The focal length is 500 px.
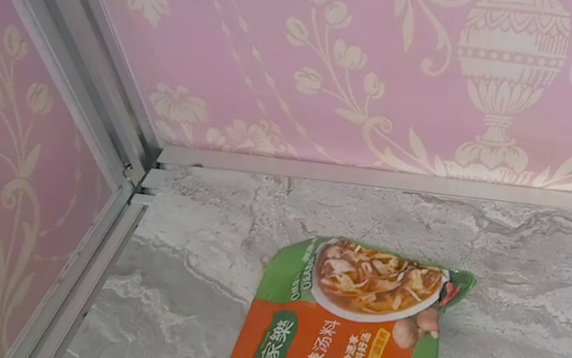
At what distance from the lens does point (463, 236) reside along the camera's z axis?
1.213 feet

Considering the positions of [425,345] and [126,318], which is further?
[126,318]

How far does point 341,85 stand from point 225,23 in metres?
0.10

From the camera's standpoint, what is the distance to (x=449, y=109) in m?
0.40

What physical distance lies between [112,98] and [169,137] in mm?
65

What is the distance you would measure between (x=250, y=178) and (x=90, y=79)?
0.14m

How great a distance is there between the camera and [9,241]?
1.375 ft

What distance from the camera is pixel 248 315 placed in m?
0.35

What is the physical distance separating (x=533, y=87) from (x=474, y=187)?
0.10 metres

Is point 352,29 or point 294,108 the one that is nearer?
point 352,29

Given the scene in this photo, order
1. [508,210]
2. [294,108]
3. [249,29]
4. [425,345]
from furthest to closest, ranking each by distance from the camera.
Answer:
[294,108]
[249,29]
[508,210]
[425,345]

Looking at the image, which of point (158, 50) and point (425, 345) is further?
point (158, 50)

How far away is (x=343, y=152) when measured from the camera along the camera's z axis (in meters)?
0.46

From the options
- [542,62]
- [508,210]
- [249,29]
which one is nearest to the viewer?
[542,62]

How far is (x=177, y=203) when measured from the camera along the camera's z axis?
17.12 inches

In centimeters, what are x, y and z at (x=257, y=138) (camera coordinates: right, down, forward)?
(-1.9, -3.3, 48.2)

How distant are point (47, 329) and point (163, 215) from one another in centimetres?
10.6

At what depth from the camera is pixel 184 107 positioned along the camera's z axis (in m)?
0.49

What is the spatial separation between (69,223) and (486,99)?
0.35m

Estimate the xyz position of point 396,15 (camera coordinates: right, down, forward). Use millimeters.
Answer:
(82, -110, 363)

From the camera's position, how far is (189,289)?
37.5 cm

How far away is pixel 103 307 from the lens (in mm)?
376

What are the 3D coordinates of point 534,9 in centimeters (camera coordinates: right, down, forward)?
(17.1, -11.2, 32.3)
